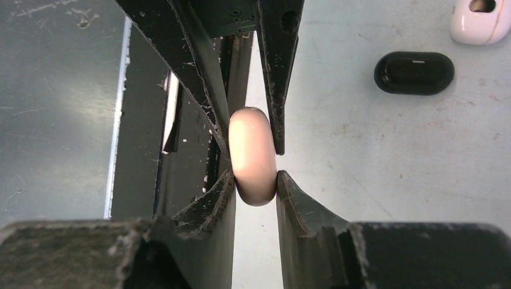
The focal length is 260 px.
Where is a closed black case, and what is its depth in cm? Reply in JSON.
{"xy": [414, 73], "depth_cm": 23.1}
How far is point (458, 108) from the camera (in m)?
0.244
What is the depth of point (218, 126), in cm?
14.5
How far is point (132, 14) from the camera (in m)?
0.098
